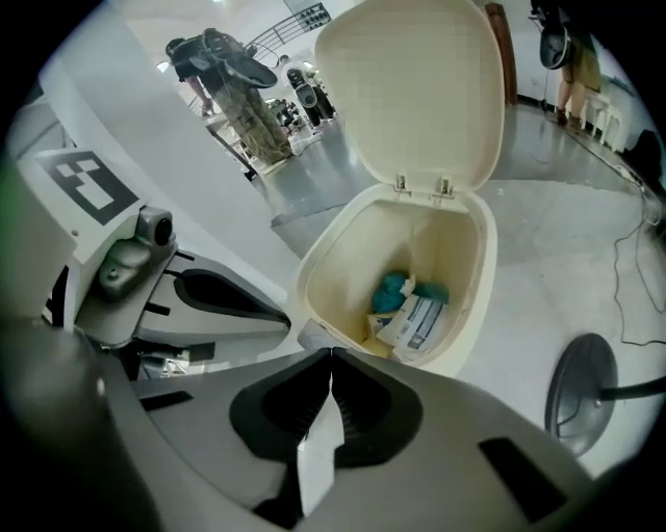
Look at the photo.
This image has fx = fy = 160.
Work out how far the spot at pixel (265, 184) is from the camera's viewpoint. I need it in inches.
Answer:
40.1
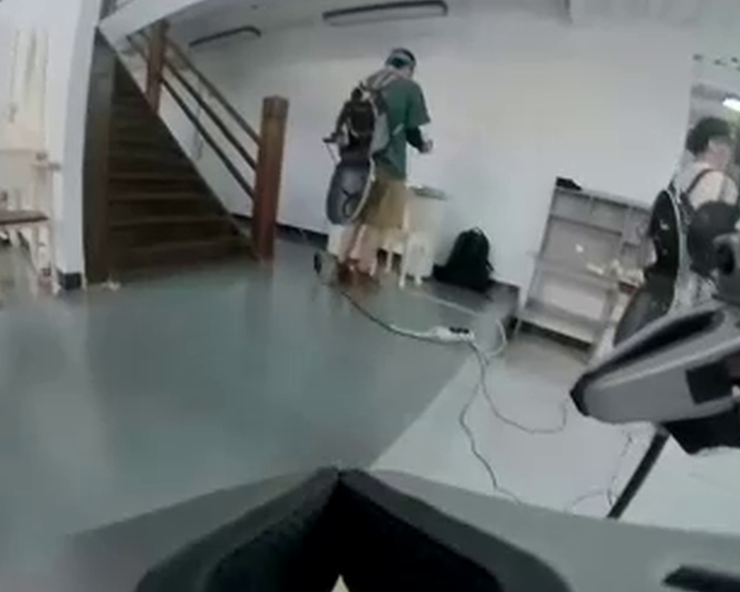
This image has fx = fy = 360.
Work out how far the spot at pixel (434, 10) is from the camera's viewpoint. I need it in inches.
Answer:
94.5
